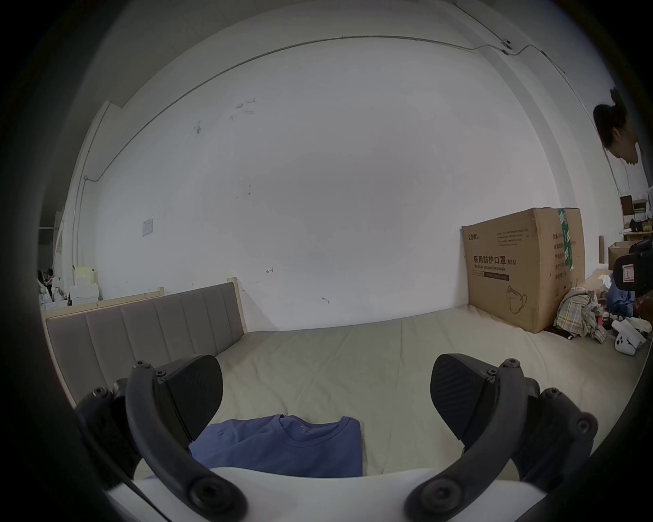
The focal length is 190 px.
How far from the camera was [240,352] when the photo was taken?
858mm

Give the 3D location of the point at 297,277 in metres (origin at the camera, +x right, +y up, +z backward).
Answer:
(-0.182, -0.095, -1.172)

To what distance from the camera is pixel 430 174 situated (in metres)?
1.04

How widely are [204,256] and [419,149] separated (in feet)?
5.58

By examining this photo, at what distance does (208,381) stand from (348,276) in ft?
3.53

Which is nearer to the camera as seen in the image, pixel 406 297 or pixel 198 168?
pixel 406 297

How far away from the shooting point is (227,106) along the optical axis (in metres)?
1.24

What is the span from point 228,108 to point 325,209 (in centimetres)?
141.4

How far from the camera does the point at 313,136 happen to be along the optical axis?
1140 mm

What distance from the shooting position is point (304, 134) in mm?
1148

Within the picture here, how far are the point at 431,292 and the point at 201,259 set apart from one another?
1.62 metres

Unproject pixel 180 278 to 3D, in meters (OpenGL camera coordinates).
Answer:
(-1.237, -0.145, -1.315)

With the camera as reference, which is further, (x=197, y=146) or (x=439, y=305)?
(x=197, y=146)

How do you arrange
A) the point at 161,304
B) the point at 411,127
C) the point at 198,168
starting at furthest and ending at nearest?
the point at 198,168 → the point at 411,127 → the point at 161,304

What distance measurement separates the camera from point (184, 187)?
4.272ft

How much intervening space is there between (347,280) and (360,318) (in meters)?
0.24

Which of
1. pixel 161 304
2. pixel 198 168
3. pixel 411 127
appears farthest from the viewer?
pixel 198 168

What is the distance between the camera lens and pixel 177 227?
4.311ft

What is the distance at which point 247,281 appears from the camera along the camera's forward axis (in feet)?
4.01

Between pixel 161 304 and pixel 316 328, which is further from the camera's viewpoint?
pixel 316 328

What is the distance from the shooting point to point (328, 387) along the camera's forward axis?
0.53m

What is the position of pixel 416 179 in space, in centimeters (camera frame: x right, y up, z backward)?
(56.2, 51.5, -105.5)

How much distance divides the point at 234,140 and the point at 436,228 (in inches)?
63.38
